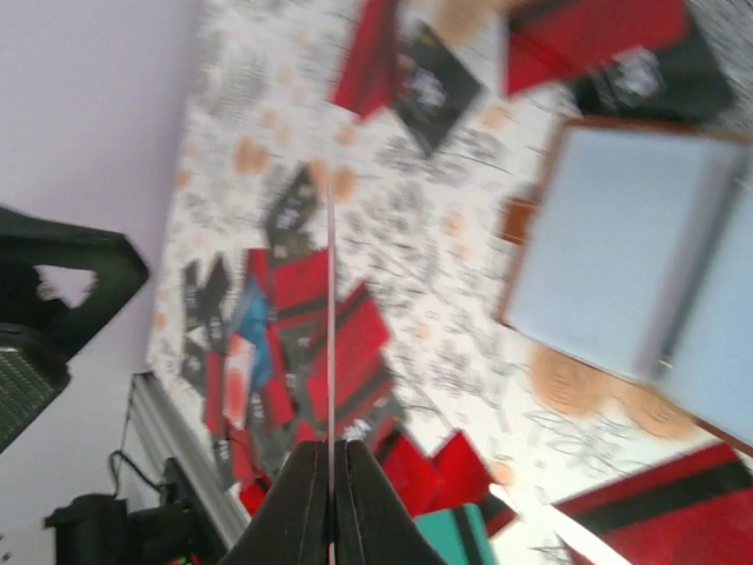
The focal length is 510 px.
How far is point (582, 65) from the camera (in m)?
0.237
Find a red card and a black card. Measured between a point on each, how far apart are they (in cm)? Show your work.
Red card: at (459, 465), depth ~ 28.0 cm
Black card: at (438, 93), depth ~ 31.2 cm
Gap in the image plane ~ 21.9 cm
Depth gap = 31.2 - 28.0 = 3.2 cm
Distance = sqrt(gap in the image plane**2 + depth gap**2) = sqrt(21.9**2 + 3.2**2) = 22.1 cm
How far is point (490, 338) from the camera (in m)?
0.271
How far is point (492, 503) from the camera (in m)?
0.262
